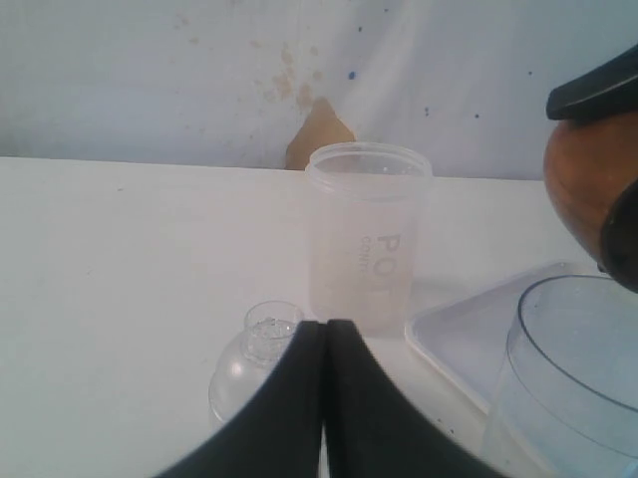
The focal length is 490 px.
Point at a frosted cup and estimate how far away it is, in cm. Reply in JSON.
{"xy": [369, 188], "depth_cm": 34.8}
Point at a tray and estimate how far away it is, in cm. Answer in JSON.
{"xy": [460, 338], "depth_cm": 40.7}
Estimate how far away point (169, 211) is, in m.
0.569
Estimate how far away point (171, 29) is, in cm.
63.5
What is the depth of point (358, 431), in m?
0.071
